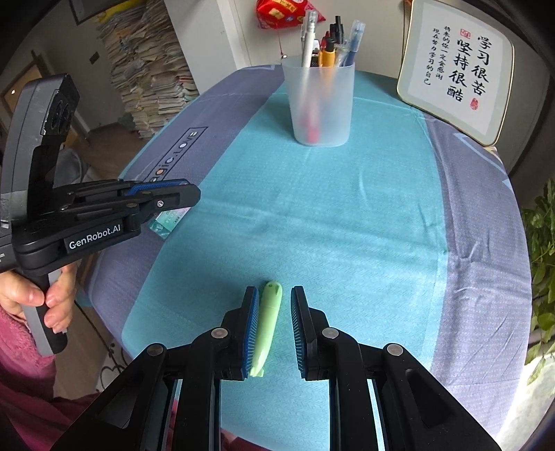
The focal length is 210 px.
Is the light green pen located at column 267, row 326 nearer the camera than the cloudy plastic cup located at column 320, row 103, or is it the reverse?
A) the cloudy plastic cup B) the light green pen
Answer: B
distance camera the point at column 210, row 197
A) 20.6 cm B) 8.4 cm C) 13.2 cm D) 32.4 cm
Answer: A
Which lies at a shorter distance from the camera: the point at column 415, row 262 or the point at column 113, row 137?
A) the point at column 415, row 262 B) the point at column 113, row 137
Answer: A
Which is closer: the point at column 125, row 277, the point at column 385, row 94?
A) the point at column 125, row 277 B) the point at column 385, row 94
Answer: A
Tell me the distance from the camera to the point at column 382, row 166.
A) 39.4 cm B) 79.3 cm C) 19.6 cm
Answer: C
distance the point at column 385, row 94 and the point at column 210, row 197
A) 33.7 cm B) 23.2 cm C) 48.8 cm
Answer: A
